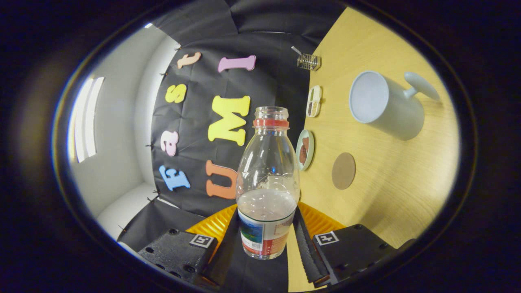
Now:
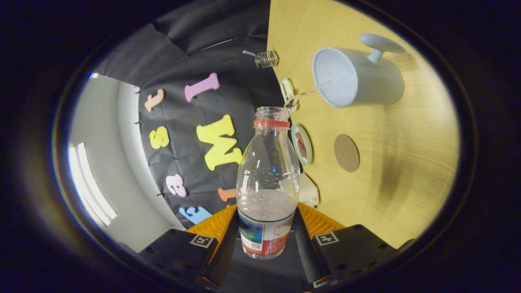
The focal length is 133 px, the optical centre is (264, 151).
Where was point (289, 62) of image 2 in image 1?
[328, 72]
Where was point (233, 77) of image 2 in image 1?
[269, 66]
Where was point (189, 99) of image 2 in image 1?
[220, 70]
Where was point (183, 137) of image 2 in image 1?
[198, 101]
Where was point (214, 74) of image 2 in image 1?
[253, 56]
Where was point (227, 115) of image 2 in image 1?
[248, 97]
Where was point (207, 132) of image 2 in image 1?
[223, 105]
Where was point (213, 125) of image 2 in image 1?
[230, 100]
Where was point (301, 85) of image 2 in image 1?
[330, 97]
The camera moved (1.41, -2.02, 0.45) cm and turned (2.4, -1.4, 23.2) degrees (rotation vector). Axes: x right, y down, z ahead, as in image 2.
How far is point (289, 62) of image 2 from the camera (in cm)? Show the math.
In image 1: (328, 72)
Lens distortion: too large to triangulate
Estimated depth ≈ 40.3 cm
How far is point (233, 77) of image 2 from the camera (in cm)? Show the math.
In image 1: (269, 66)
Lens distortion: too large to triangulate
Estimated depth ≈ 75.5 cm
